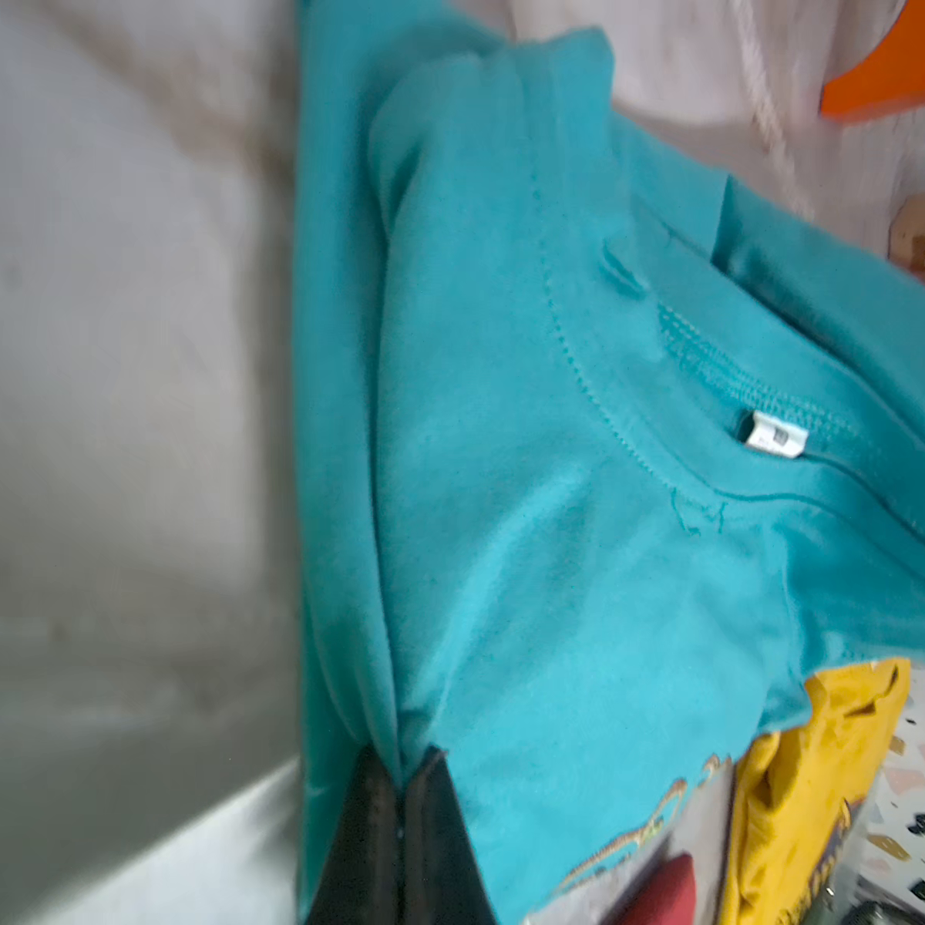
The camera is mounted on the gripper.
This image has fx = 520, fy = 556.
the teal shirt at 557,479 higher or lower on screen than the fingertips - higher
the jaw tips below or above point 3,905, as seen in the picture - above
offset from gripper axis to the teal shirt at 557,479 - right by 0.027 metres and up by 0.045 metres
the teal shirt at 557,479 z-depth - 0.094 metres
